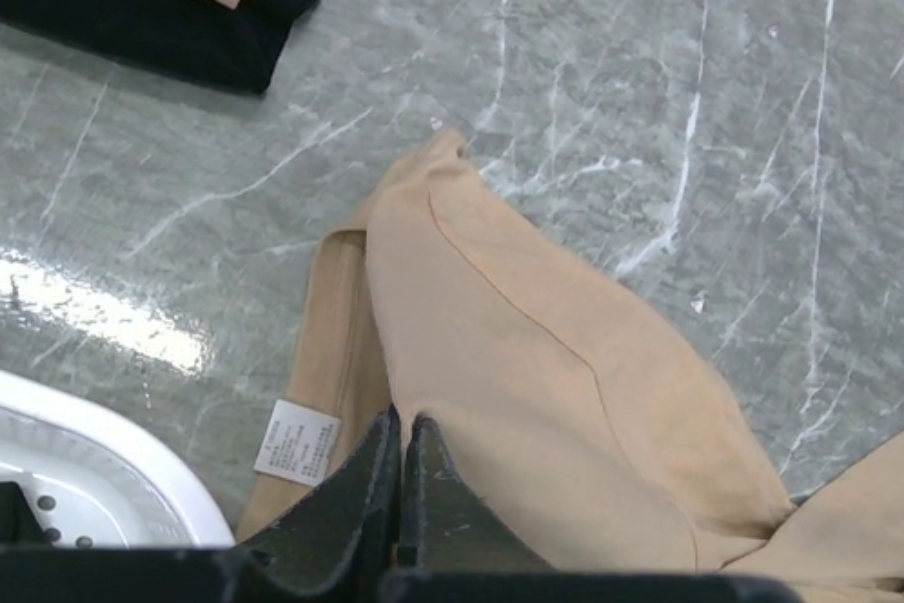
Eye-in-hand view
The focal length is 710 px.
Question: Checking: how far is the tan cloth at x=609, y=445 from the small white tag at x=302, y=433? Measure in inches. Reply in plain English.
Answer: In the real scene, the tan cloth at x=609, y=445 and the small white tag at x=302, y=433 are separated by 5.4 in, point to point.

Question: The small white tag width? Measure in inches. Reply in plain English.
Answer: To grasp the small white tag, the gripper must open about 1.1 in.

Question: Quick one: depth of the small white tag? Measure in inches. Reply in plain English.
Answer: The small white tag has a depth from the camera of 12.2 in.

